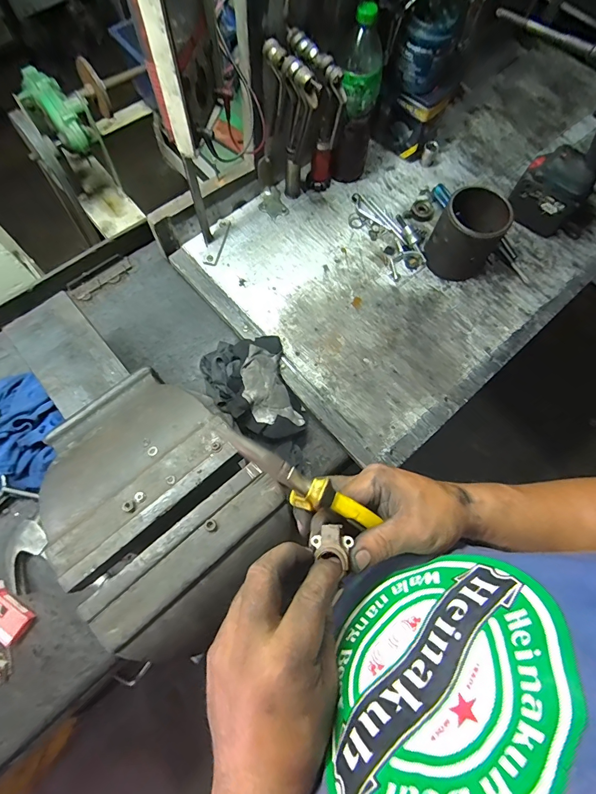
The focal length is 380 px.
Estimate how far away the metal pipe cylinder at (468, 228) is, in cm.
69.9
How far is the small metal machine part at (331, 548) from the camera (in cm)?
29.6
